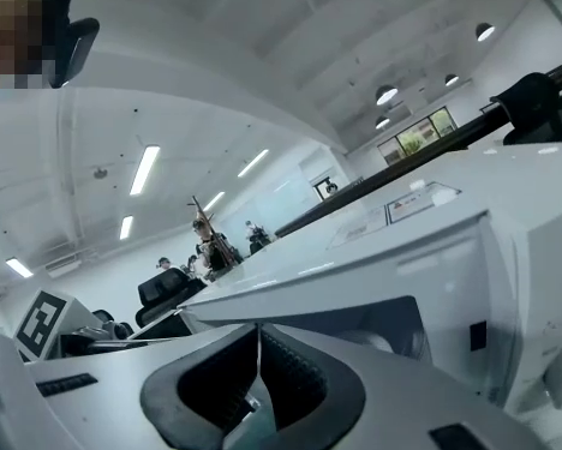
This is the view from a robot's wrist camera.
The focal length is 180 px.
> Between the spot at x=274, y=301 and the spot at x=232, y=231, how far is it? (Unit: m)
About 5.070 m
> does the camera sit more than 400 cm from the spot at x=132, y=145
No
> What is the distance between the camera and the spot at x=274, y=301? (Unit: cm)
About 12.0 cm
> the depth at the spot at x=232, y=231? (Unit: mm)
About 5000 mm
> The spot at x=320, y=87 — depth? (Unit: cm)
About 309.5 cm
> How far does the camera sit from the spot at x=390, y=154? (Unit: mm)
About 4630 mm
